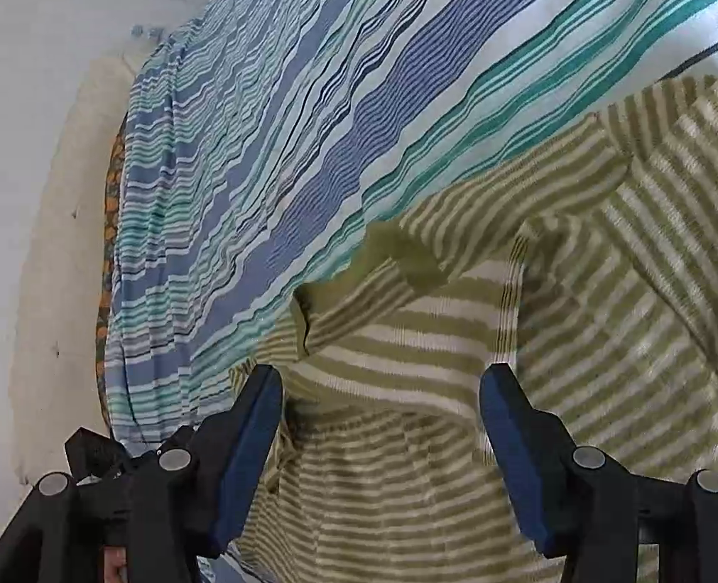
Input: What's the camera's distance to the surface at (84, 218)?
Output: 117.1 cm
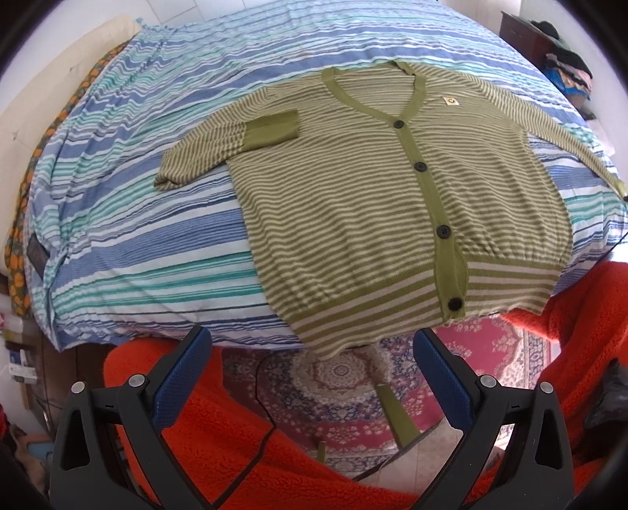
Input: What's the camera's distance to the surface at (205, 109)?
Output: 41.5 cm
